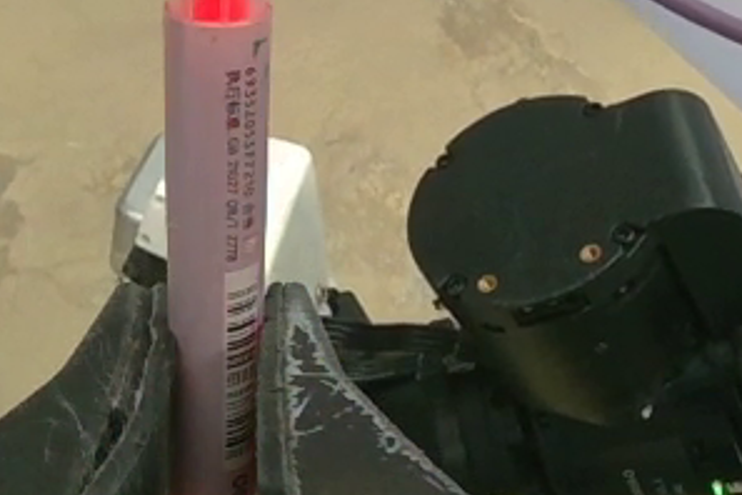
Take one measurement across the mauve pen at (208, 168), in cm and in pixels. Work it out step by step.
Actual span ≈ 1.1 cm
Edge pixels: (165, 168), (265, 170)
Apparent span = √((265 - 165)² + (170 - 168)²) = 100 px
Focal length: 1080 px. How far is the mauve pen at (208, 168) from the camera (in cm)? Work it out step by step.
Depth = focal length × actual span / apparent span = 1080 × 1.1 / 100 = 11.9 cm
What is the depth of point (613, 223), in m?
0.21
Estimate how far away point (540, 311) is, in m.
0.21
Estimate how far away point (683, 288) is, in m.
0.23
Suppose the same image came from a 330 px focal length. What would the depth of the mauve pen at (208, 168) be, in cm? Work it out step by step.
Depth = focal length × actual span / apparent span = 330 × 1.1 / 100 = 3.6 cm
